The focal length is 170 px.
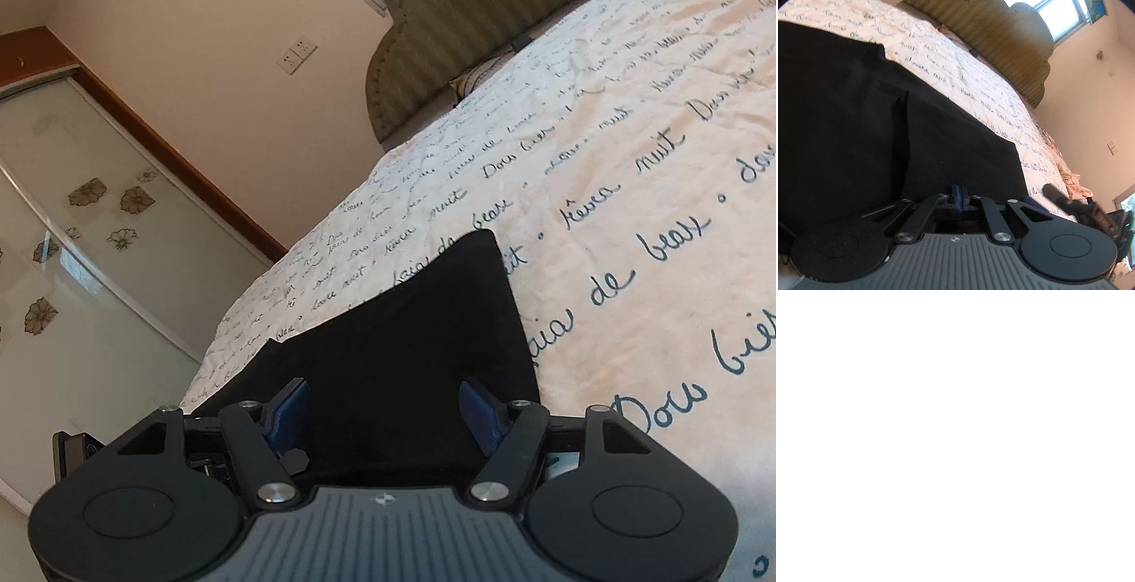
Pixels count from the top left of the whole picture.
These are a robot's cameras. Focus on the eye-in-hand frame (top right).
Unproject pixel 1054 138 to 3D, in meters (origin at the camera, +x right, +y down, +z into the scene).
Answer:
(1.411, -0.150, 2.006)

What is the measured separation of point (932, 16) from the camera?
1.00 meters

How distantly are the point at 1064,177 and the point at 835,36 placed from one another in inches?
43.38

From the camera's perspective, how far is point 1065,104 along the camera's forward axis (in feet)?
6.33

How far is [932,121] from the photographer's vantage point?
7.18 inches

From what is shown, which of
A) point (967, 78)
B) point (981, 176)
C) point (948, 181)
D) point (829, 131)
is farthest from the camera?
point (967, 78)

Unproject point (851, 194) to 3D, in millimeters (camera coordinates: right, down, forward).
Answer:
(-67, 29, 92)

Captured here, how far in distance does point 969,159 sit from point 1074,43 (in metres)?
2.36

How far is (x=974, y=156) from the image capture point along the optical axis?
201 millimetres

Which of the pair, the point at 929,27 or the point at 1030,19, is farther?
the point at 1030,19

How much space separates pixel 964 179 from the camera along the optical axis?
0.17 m

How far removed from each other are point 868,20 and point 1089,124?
2.45 m

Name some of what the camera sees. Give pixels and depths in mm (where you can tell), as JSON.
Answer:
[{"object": "olive ribbed headboard", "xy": [1012, 51], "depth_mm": 1433}, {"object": "window", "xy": [1061, 16]}]

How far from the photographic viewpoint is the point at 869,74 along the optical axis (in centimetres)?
15.4

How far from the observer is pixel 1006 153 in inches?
10.67

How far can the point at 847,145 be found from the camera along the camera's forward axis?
10.4 cm

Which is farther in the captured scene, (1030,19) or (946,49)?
(1030,19)

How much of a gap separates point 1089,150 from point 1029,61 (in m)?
1.33
